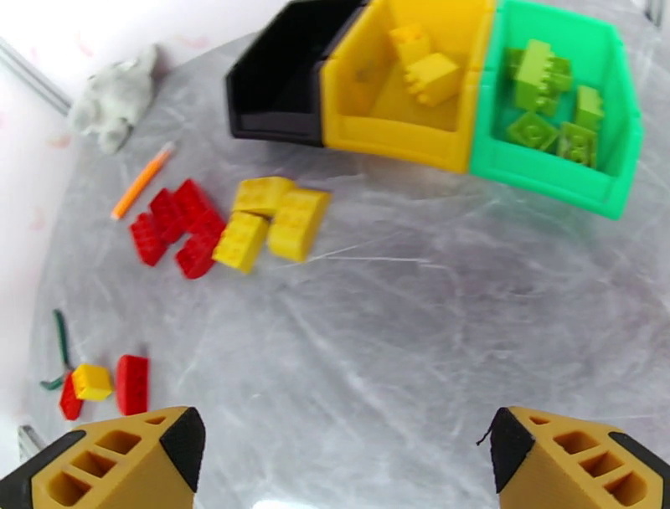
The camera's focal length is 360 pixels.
(1) What's the z-distance of the surface at (361, 57) from the camera?
[A] 271 millimetres
[B] 187 millimetres
Solution: [A] 271 millimetres
(2) Out of the plush cat at (113, 96) and the grey table at (419, 318), which is closer in?
[A] the plush cat
[B] the grey table
Solution: [B] the grey table
(3) Can you see whether the orange marker at (142, 180) or the black bin at (276, 117) is farther from the camera?
[A] the black bin
[B] the orange marker
Solution: [B] the orange marker
(4) I need to know: is the surface at (140, 159) over 1000 millimetres from the camera?
[A] No
[B] Yes
Solution: [A] No
(5) 80 millimetres: is the surface at (615, 172) farther than that from the camera?
[A] Yes
[B] No
Solution: [A] Yes
